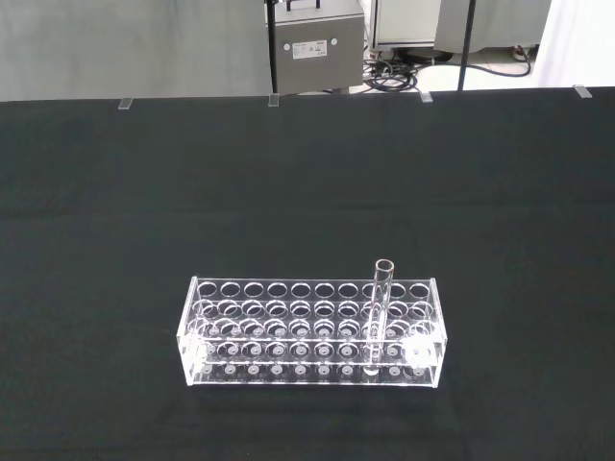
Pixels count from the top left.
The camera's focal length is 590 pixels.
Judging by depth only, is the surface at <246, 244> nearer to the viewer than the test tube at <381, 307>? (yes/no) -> no
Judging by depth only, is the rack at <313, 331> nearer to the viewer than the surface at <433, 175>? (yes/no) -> yes
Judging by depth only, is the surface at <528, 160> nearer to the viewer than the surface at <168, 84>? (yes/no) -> yes
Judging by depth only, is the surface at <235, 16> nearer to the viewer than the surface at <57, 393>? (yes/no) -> no
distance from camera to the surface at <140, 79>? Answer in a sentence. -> Its depth is about 175.5 cm.
